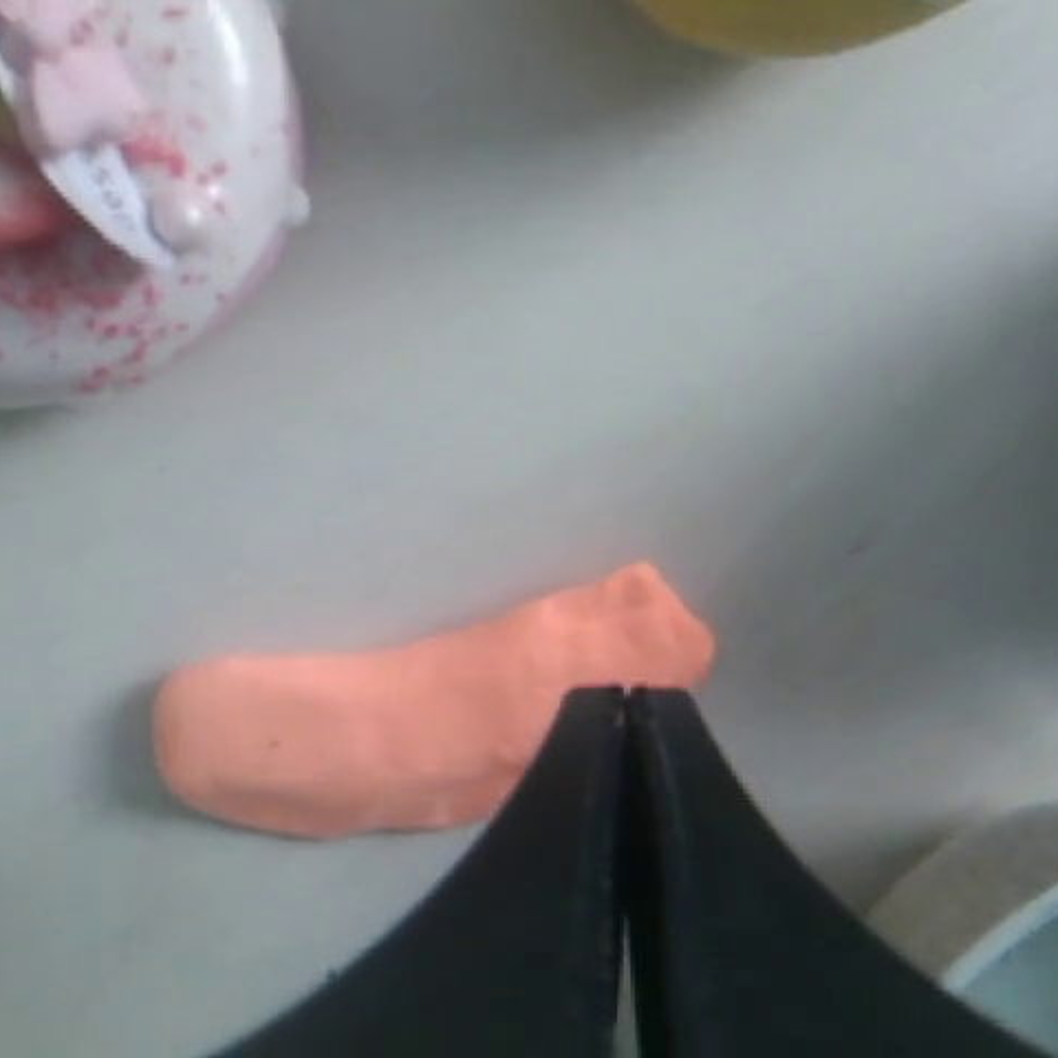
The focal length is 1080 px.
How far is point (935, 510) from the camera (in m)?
0.189
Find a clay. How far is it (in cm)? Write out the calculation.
Location: (413, 737)
Opposite edges: (166, 781), (712, 658)
Size in the image = √((712 - 166)² + (781 - 658)²) = 560 px
Physical size ≈ 8.5 cm
Depth = focal length · physical size / size in the image = 1080 · 8.5 / 560 = 16.4 cm
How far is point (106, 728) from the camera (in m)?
0.170
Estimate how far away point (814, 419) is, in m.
0.182
